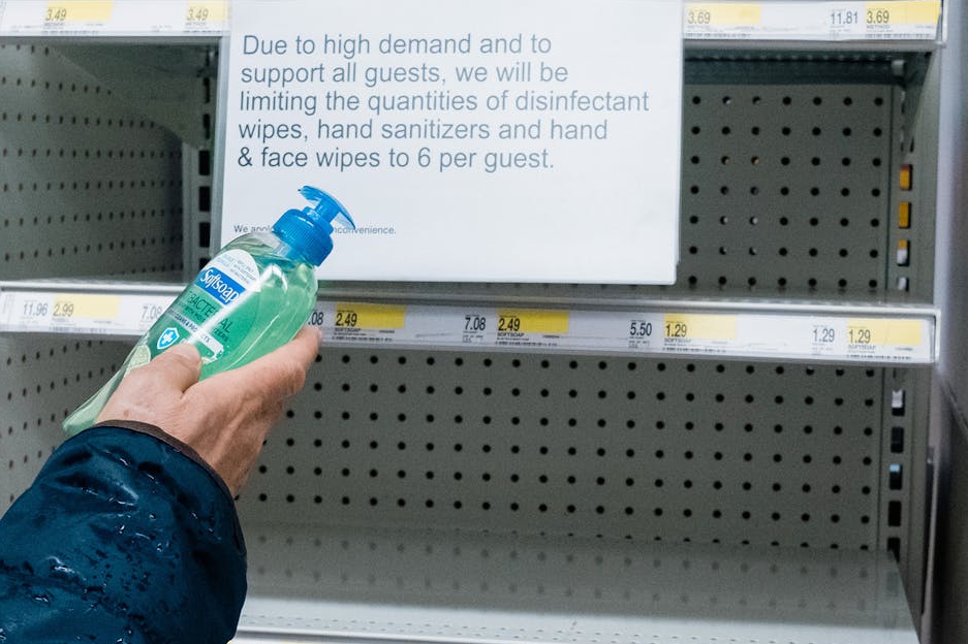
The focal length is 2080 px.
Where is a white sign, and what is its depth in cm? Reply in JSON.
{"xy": [461, 130], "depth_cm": 197.5}
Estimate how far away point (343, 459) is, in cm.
256.0
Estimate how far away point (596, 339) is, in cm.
195.8
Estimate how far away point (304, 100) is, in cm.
200.3
